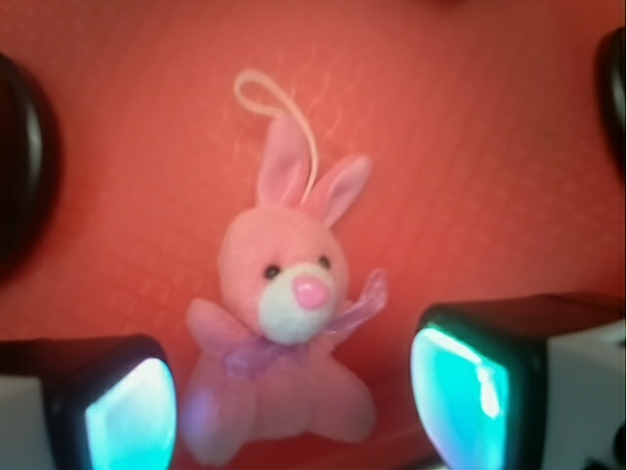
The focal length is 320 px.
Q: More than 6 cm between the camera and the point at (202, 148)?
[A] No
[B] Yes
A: [B] Yes
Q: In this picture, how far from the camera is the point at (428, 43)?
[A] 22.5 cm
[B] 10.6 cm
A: [B] 10.6 cm
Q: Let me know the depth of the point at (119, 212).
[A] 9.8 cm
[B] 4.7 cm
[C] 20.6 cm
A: [A] 9.8 cm
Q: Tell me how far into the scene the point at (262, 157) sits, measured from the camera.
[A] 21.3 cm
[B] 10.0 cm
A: [B] 10.0 cm
